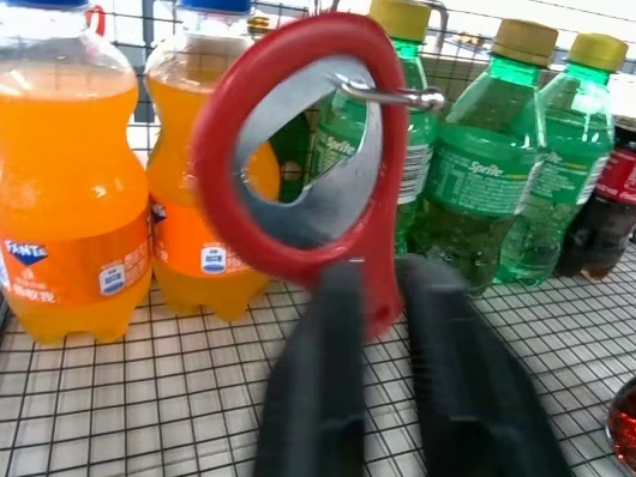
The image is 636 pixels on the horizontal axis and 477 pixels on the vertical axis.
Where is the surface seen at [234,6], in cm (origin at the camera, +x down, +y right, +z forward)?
(-9.5, -3.4, 19.5)

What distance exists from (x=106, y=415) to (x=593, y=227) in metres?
0.325

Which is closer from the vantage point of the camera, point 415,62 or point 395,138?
point 395,138

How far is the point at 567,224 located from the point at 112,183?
10.85 inches

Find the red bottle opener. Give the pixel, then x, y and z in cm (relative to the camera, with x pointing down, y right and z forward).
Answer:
(299, 152), at (-5.1, -1.1, 28.2)

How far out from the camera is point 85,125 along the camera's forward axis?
17.9 centimetres

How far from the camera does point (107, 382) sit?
214mm

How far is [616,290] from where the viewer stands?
1.194 ft

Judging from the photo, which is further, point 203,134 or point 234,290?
point 234,290

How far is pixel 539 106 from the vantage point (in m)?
0.251

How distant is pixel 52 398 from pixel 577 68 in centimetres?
32.9

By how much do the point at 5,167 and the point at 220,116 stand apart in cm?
14.5

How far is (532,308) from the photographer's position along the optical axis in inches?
12.80

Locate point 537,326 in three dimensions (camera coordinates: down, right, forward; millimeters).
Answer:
(58, 144, 307)

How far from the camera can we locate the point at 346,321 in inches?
2.92

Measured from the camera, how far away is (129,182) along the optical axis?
20.5 centimetres

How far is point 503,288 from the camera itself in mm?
342

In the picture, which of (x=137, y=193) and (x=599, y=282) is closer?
(x=137, y=193)
